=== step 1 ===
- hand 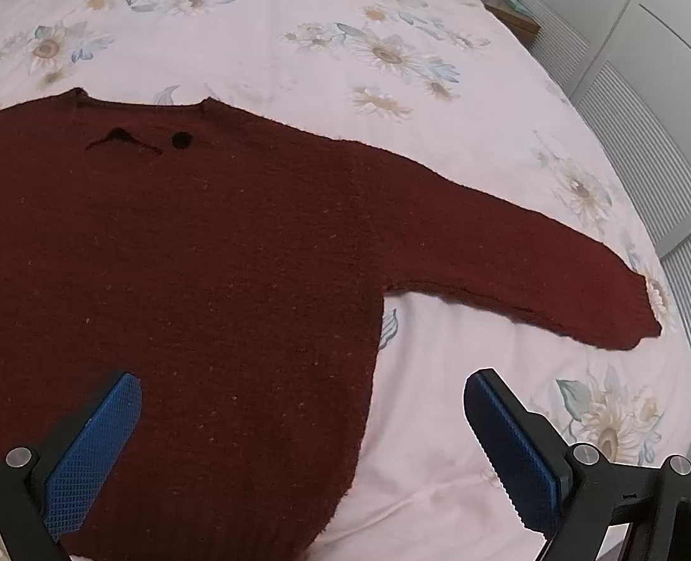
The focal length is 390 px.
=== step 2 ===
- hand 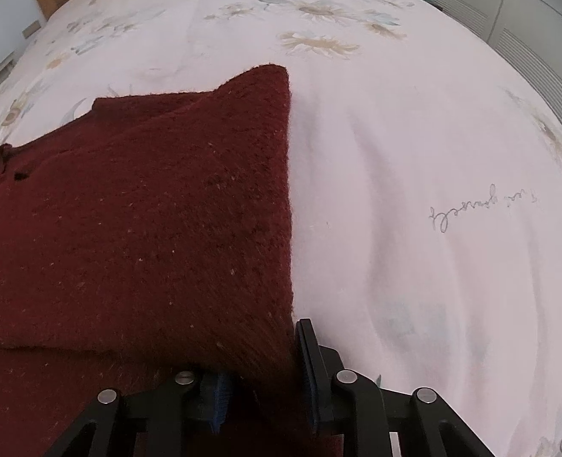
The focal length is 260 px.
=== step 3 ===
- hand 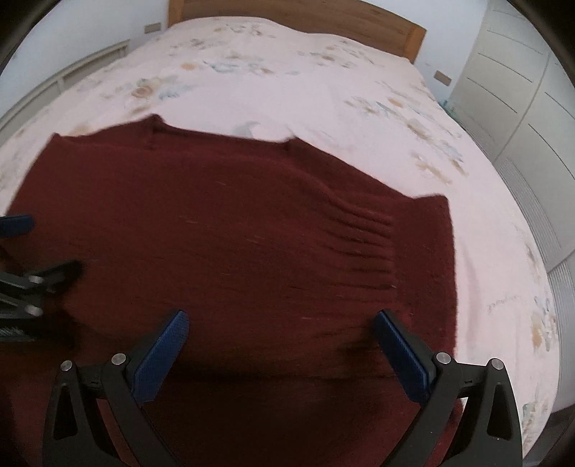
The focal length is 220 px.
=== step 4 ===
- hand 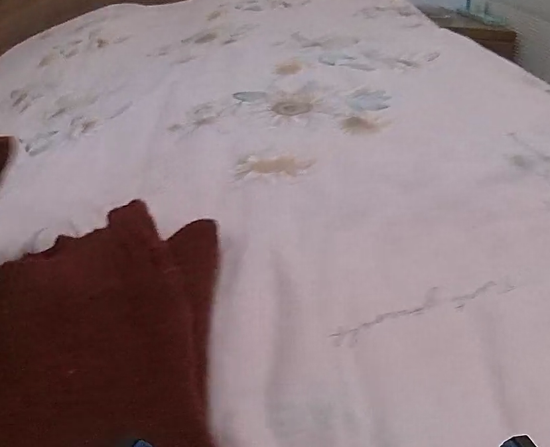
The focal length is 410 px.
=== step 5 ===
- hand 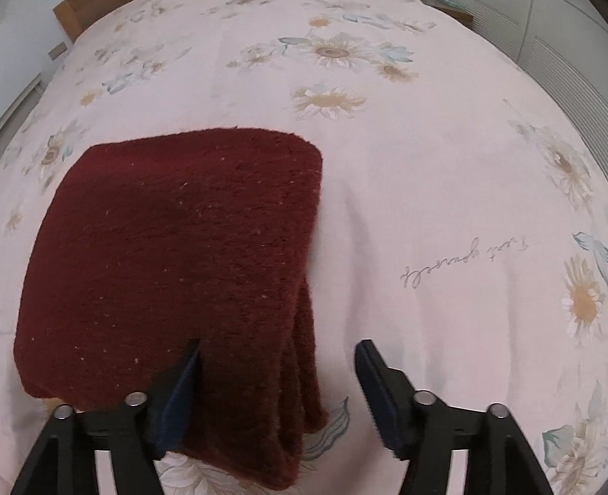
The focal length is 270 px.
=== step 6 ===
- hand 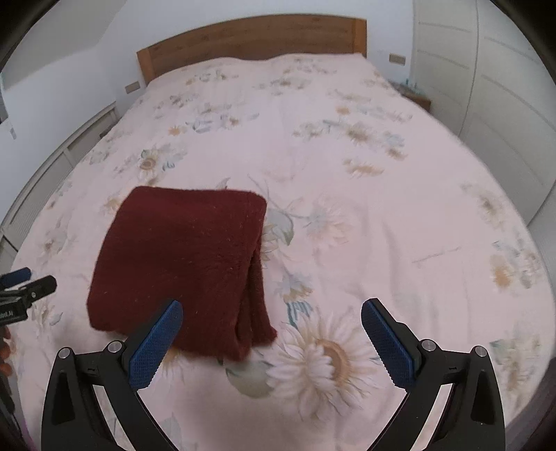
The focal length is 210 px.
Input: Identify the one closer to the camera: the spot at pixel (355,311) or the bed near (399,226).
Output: spot at pixel (355,311)
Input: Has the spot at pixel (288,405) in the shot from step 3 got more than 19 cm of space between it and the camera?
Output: no
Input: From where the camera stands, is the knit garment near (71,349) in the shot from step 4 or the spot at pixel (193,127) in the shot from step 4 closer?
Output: knit garment near (71,349) in the shot from step 4
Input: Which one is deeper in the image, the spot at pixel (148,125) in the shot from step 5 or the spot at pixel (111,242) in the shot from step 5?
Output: spot at pixel (148,125) in the shot from step 5
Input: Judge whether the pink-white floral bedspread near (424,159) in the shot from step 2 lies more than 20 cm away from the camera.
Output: no
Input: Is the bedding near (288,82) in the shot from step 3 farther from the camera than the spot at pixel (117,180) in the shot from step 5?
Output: yes
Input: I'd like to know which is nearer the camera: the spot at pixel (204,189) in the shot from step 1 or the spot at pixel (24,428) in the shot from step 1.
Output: spot at pixel (24,428) in the shot from step 1
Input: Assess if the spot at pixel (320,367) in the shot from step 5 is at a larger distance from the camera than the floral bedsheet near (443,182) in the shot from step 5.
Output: no
